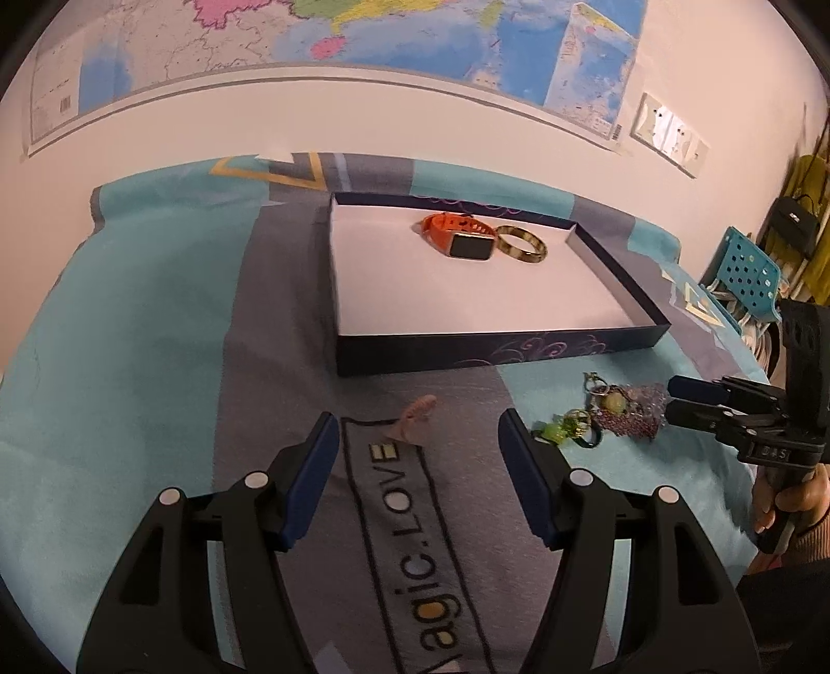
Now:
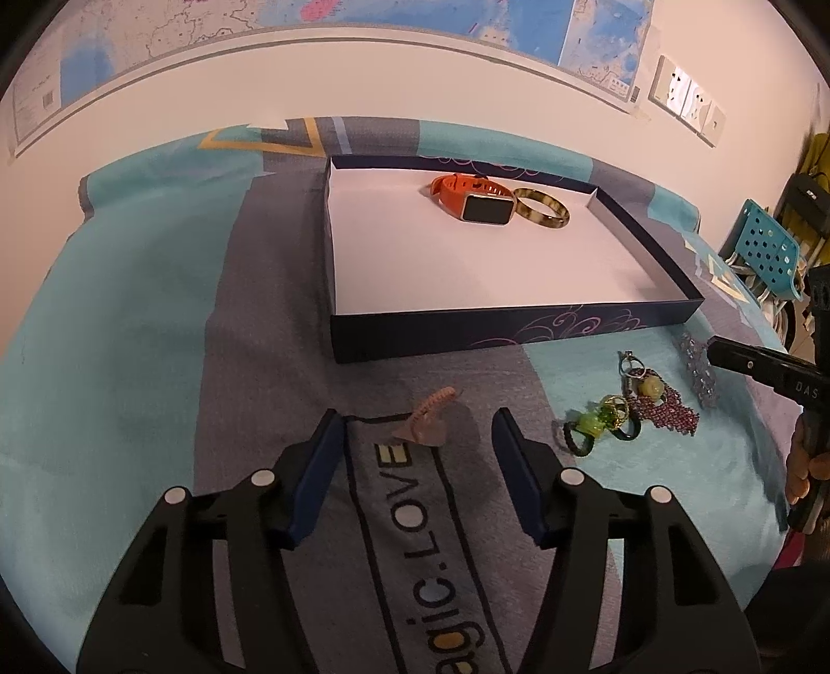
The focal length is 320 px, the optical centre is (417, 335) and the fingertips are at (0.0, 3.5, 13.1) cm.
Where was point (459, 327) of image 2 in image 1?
[443, 349]
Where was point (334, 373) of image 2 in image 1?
[337, 385]
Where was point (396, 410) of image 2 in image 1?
[387, 416]
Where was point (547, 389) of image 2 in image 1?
[516, 403]
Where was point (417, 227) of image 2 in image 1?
[408, 262]
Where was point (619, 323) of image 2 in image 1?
[585, 347]
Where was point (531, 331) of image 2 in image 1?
[503, 354]
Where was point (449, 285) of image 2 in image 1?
[435, 312]
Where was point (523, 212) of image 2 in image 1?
[504, 248]
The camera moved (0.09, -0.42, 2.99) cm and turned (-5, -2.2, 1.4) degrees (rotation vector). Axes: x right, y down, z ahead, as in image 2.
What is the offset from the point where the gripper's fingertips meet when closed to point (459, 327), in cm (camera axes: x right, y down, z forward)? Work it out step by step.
In image 1: (443, 349)
Lens distortion: small
Without the rotation = (443, 349) rotated by (5, 2.2, -1.4) degrees = (455, 320)
Parallax in y = 320 − 327 = -7 px, too small to triangulate
Estimated depth ≈ 14.2 cm
Right of the camera = (x − centre x) × depth / focal length = (459 − 417) × 14.2 / 320 = 1.9 cm
Down from the camera = (y − centre y) × depth / focal length = (327 − 335) × 14.2 / 320 = -0.4 cm
From the fingertips = (right, down, depth) − fingertips = (1.9, -0.4, 14.2) − (0.0, 3.5, 13.1) = (1.9, -3.9, 1.1) cm
Is that point where the fingertips would close? no
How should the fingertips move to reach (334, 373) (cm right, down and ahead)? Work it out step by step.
In image 1: (337, 385)
Lens distortion: too large to triangulate
Estimated depth ≈ 14.0 cm
Right of the camera = (x − centre x) × depth / focal length = (334 − 417) × 14.0 / 320 = -3.6 cm
Down from the camera = (y − centre y) × depth / focal length = (373 − 335) × 14.0 / 320 = 1.7 cm
From the fingertips = (right, down, depth) − fingertips = (-3.6, 1.7, 14.0) − (0.0, 3.5, 13.1) = (-3.6, -1.8, 0.9) cm
Is that point where the fingertips would close? maybe
